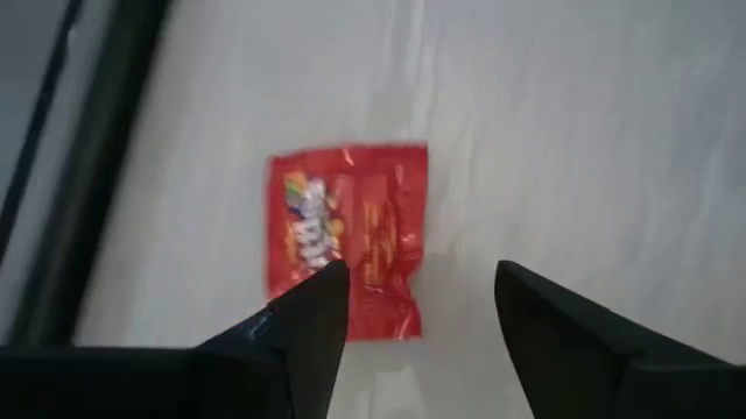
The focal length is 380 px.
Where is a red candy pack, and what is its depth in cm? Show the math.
Pixel: (345, 191)
Edge pixels: (267, 242), (422, 242)
Size in pixels = 422 − 267 = 155 px
True size ≈ 6.7 cm
Distance from the camera = focal length × true size / size in pixels = 380 × 6.7 / 155 = 16.4 cm
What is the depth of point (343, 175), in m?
0.169
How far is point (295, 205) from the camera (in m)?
0.166
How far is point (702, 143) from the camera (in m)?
0.153
